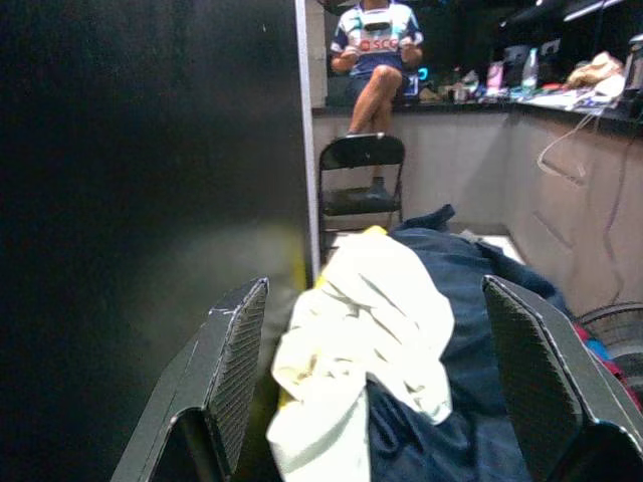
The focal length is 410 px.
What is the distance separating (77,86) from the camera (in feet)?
0.504

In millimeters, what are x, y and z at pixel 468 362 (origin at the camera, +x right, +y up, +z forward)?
(109, -92, 317)

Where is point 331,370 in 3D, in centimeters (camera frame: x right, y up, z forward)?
(0.3, -9.9, 32.2)

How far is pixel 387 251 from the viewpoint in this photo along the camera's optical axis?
417 mm

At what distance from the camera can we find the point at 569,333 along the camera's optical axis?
3.20 inches

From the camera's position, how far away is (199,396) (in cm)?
7.1

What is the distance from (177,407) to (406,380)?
0.854 feet

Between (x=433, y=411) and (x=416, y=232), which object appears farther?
(x=416, y=232)

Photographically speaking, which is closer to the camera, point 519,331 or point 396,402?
point 519,331

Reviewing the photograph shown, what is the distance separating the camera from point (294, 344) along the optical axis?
36.7 centimetres

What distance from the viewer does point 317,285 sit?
17.16 inches

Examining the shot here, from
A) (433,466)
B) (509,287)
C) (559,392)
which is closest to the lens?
(559,392)

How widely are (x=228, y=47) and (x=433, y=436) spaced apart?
0.304m

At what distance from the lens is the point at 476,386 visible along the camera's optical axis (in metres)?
0.303

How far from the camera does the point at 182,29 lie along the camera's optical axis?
0.227 meters

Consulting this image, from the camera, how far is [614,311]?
638mm

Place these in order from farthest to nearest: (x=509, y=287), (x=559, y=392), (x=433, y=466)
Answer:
(x=433, y=466) > (x=509, y=287) > (x=559, y=392)

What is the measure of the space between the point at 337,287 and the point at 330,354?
0.082 metres

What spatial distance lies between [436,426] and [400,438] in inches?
1.26

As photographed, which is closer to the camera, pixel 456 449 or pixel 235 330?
pixel 235 330

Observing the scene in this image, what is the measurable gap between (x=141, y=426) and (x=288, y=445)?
22.7 cm

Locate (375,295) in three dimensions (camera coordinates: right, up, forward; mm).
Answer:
(44, -49, 382)

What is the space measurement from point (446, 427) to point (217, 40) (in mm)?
310
